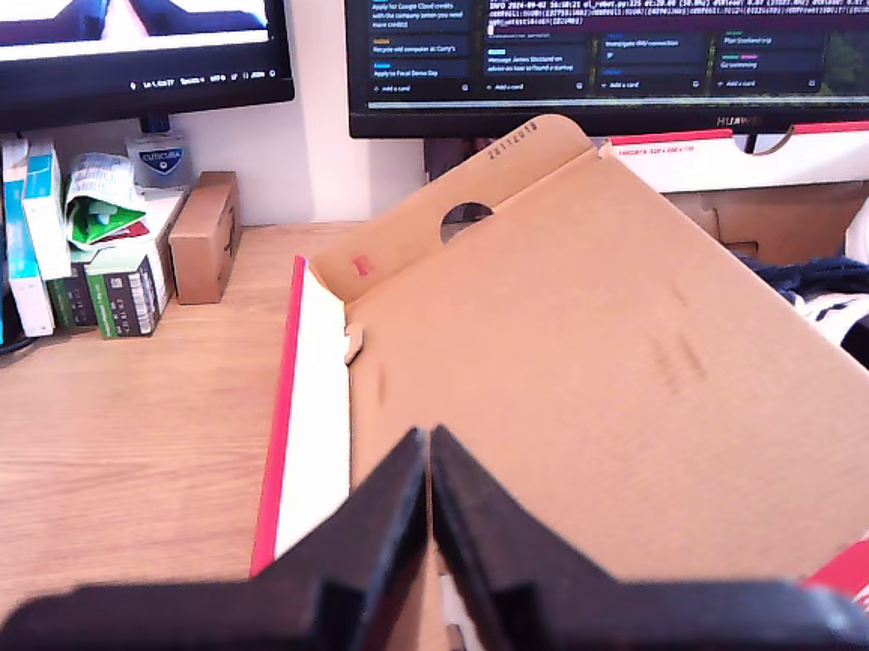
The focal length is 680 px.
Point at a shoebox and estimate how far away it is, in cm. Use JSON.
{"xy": [650, 399], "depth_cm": 25.4}
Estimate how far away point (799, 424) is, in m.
0.212
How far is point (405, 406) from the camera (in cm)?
34.3
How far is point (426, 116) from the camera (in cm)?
50.3
